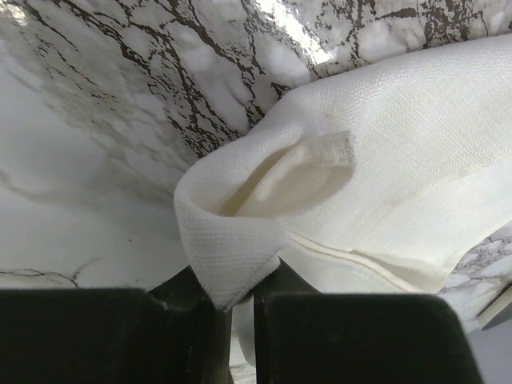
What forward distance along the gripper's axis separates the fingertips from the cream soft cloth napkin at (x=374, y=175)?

Something like 0.023 metres.

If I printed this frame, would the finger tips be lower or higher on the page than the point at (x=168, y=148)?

In the frame, the finger tips appear lower than the point at (x=168, y=148).

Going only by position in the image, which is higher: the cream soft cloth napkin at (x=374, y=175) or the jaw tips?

In the image, the cream soft cloth napkin at (x=374, y=175) appears higher than the jaw tips.

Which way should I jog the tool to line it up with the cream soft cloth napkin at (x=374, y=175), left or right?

Going by the photo, right.

